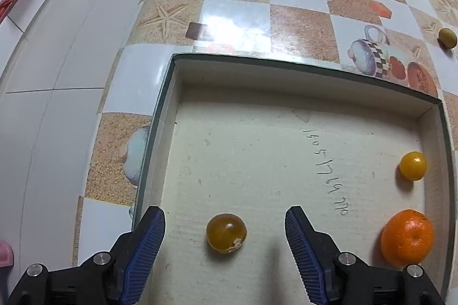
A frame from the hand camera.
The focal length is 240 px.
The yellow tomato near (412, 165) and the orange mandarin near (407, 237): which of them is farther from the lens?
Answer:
The yellow tomato
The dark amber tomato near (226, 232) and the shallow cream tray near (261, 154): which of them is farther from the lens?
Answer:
The shallow cream tray
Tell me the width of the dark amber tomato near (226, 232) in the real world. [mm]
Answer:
Approx. 23 millimeters
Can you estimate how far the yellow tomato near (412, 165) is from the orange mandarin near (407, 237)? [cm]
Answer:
Approx. 5.4 centimeters
